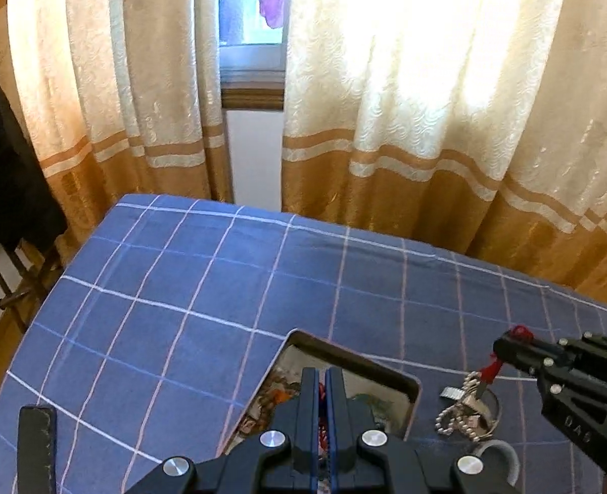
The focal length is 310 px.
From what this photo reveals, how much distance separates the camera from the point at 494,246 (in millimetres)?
787

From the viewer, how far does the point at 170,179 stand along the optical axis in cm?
76.5

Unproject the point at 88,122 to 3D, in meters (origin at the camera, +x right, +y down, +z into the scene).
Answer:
(-0.621, -0.389, 0.695)

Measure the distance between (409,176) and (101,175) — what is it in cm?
96.8

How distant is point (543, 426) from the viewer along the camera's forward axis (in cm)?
26.4

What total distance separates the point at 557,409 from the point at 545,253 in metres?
0.830

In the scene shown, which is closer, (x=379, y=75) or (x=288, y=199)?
(x=379, y=75)

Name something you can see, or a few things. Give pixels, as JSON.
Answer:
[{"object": "silver ball chain", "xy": [454, 418]}, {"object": "dark flat bar", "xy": [38, 466]}]

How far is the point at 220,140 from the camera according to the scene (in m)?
0.794

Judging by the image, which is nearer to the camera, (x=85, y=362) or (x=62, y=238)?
(x=85, y=362)

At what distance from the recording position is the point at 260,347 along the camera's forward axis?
0.344 meters

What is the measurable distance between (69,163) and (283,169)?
709 mm

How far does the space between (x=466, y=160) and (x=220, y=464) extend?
845 mm

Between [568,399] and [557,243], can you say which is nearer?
[568,399]

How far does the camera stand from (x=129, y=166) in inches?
33.56

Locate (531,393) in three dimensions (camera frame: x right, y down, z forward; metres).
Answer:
(0.308, 0.183, 0.300)

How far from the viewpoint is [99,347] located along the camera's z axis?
1.065 ft

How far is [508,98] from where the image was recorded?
52.1 centimetres
